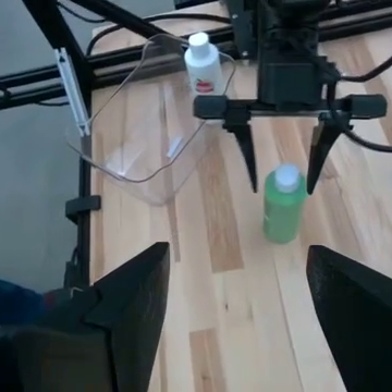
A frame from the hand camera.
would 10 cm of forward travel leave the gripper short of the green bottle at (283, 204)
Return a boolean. True
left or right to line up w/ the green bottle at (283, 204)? Pretty sure it's right.
